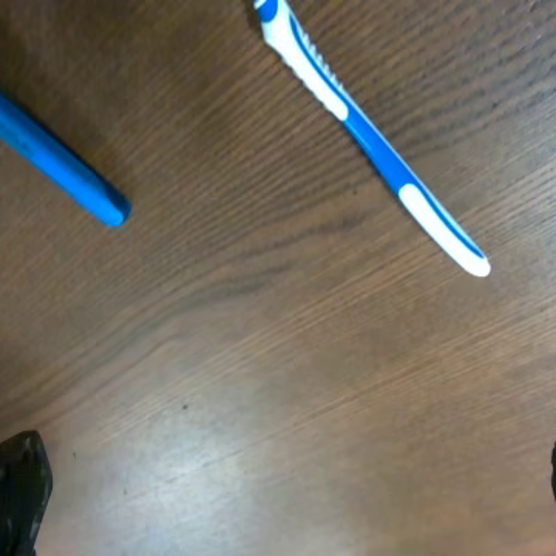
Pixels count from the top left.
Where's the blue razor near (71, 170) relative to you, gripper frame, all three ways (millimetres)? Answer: Left by 80 millimeters; up by 30 millimeters; forward by 110 millimeters.
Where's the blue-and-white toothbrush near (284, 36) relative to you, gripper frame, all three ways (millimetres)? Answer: Left by 2 millimeters; up by 75 millimeters; forward by 97 millimeters.
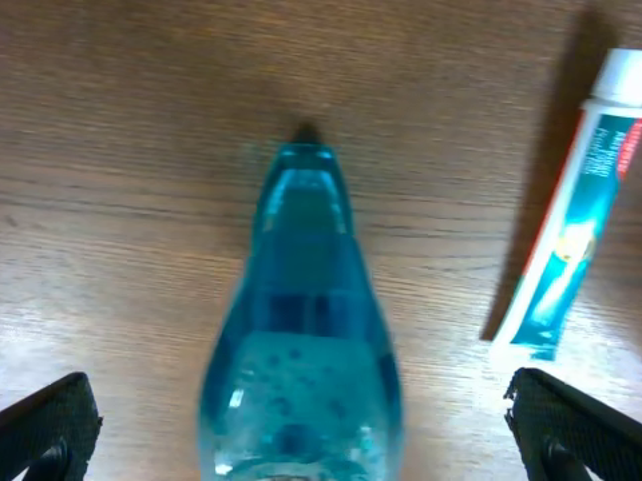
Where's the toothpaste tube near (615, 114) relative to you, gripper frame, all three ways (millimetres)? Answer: Right by 115 millimeters; up by 44 millimeters; forward by 94 millimeters.
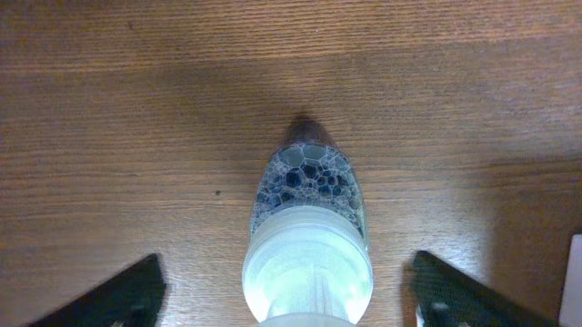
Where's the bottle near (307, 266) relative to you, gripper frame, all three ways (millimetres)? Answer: Right by 5 millimeters; up by 10 millimeters; back by 9 millimeters.
